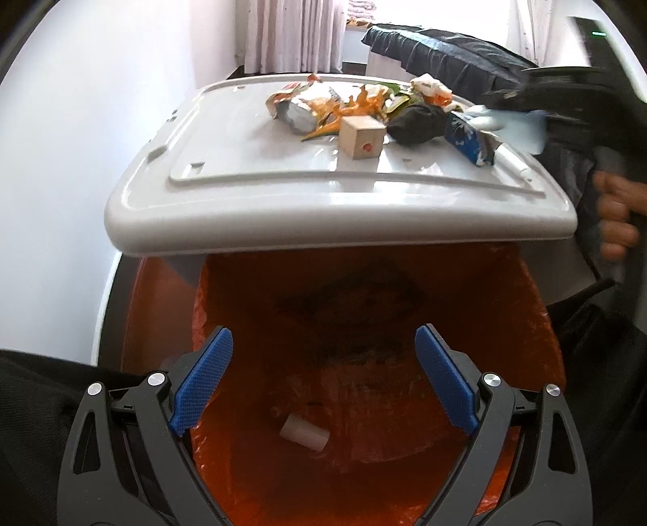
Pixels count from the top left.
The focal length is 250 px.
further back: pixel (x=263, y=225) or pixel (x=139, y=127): Pixel (x=139, y=127)
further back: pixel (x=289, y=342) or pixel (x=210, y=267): Pixel (x=289, y=342)
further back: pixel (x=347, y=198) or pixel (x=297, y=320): Pixel (x=297, y=320)
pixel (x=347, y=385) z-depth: 41.0 centimetres
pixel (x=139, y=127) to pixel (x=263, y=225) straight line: 69.3 centimetres
